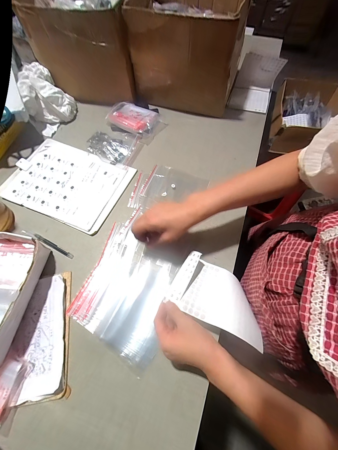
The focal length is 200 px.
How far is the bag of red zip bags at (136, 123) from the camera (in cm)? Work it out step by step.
Endpoints: (112, 108), (159, 132)
Actual size ≈ 17.5 cm
Size in pixels = √((159 - 112)² + (132 - 108)²) = 53 px
Distance from the camera = focal length × actual size / size in pixels = 200 × 17.5 / 53 = 66.0 cm
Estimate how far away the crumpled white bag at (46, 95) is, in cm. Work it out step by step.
Endpoints: (24, 64), (70, 122)
Actual size ≈ 24.2 cm
Size in pixels = √((70 - 24)² + (122 - 64)²) = 74 px
Distance from the camera = focal length × actual size / size in pixels = 200 × 24.2 / 74 = 65.4 cm
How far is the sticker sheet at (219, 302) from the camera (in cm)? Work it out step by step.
Endpoints: (169, 287), (263, 343)
Actual size ≈ 22.0 cm
Size in pixels = √((263 - 169)² + (343 - 287)²) = 109 px
Distance from the camera = focal length × actual size / size in pixels = 200 × 22.0 / 109 = 40.4 cm
